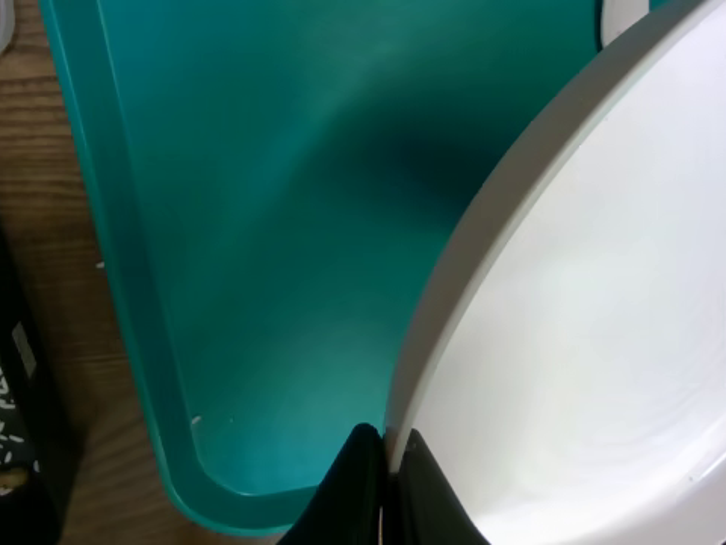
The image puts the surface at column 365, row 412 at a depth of 273 mm.
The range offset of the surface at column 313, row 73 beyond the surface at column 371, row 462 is 141 mm.
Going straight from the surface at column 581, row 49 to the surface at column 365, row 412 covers 216 mm.
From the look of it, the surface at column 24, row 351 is 216 mm from the camera.
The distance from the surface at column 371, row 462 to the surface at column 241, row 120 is 180 mm.
